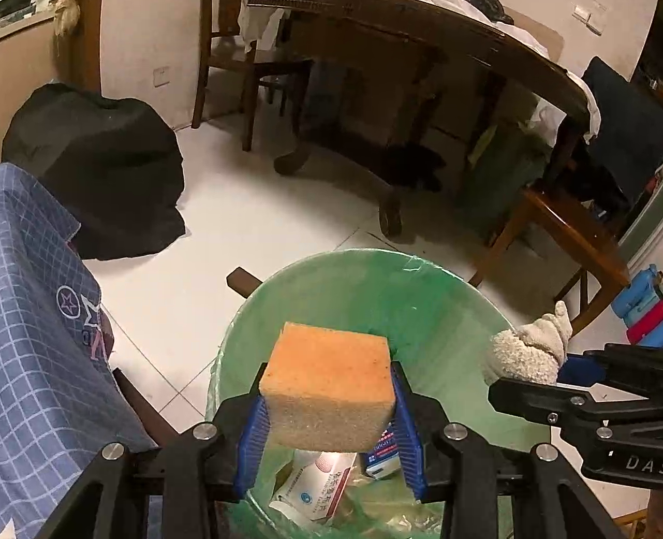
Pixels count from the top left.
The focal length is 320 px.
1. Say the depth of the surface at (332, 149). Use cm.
107.9 centimetres
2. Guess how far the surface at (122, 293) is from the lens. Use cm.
72.4 centimetres
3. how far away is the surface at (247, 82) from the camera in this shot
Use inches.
44.8 inches
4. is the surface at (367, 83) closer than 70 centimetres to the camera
no
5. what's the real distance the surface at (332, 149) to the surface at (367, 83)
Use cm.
28.3 centimetres
